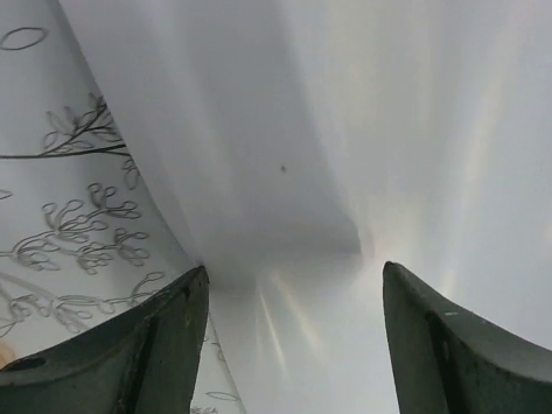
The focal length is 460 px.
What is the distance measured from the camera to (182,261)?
148 millimetres

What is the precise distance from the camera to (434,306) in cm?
10.2

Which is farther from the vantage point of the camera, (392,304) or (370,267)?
(370,267)

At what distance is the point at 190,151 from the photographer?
0.131 m

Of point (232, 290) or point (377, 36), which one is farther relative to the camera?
point (232, 290)

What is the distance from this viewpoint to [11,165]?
0.124 metres

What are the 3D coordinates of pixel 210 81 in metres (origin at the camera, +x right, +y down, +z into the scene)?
(-0.017, -0.033, 0.123)

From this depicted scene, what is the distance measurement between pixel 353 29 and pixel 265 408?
0.151 m

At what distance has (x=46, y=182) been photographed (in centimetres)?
12.8

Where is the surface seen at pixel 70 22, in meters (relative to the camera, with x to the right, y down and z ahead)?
(-0.049, -0.044, 0.111)

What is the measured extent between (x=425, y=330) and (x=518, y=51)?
0.093m

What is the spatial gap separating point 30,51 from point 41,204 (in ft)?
0.136

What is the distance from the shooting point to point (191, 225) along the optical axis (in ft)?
0.468

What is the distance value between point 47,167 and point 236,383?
0.107m

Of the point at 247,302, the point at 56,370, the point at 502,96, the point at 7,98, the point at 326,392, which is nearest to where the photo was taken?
the point at 56,370

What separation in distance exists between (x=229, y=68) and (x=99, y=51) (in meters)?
0.032

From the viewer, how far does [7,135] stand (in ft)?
0.395

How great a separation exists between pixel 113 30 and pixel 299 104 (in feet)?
0.167

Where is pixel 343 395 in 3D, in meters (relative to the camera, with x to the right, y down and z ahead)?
(0.029, 0.082, 0.195)

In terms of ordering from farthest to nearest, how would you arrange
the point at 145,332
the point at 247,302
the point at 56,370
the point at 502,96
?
the point at 247,302, the point at 502,96, the point at 145,332, the point at 56,370

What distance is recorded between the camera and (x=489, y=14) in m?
0.127

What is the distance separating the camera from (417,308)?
103 mm

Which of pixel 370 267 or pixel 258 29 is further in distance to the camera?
pixel 370 267
